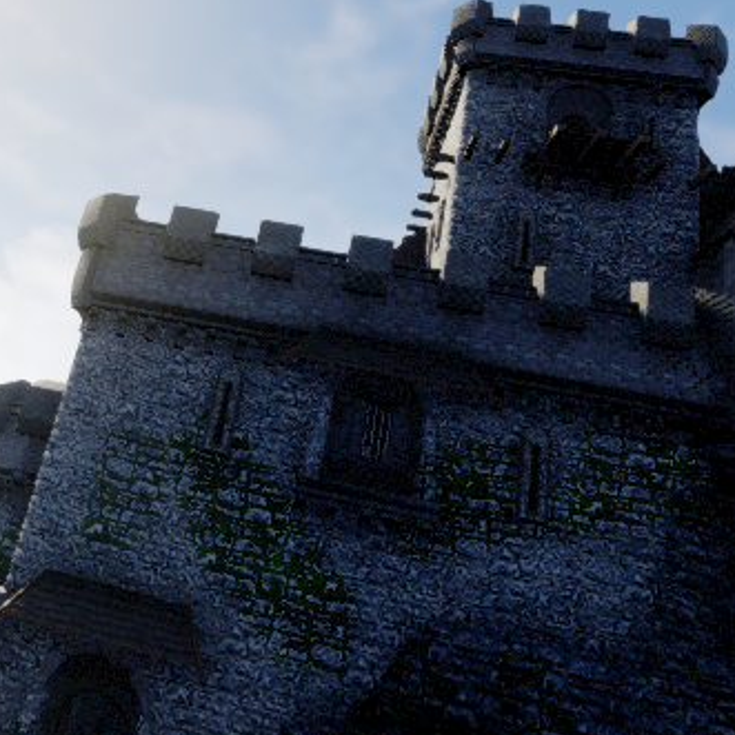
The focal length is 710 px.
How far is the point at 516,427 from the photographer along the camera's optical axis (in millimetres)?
22872

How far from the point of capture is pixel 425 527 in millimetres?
21523

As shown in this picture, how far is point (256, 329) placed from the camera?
22515mm

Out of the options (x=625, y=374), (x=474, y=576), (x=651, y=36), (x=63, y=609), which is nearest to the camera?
(x=63, y=609)

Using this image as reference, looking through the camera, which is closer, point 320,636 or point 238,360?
point 320,636

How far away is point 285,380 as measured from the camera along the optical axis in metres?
22.5

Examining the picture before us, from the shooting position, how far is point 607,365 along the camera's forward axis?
2317 cm

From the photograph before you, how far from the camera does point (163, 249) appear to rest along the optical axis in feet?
73.4

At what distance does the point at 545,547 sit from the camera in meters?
22.1

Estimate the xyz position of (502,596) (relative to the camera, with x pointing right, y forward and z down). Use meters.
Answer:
(3.49, 21.71, 6.15)

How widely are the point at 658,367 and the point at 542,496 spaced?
17.3 ft

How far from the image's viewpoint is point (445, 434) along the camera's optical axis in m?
22.6

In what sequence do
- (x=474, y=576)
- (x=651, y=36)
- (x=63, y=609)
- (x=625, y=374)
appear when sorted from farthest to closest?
1. (x=651, y=36)
2. (x=625, y=374)
3. (x=474, y=576)
4. (x=63, y=609)

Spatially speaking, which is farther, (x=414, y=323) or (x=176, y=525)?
(x=414, y=323)

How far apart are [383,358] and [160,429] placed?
7.18 m

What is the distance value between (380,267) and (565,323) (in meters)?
5.74

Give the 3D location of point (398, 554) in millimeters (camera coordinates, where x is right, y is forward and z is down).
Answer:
(688, 21670, 5186)

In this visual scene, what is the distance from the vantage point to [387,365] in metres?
21.9

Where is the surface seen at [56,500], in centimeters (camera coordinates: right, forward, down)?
(-945, 2095, 405)

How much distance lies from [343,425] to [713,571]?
34.9 feet

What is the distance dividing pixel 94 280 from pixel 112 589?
9485mm

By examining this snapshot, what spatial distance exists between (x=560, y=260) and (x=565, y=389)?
30.2 ft

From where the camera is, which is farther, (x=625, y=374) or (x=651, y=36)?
(x=651, y=36)
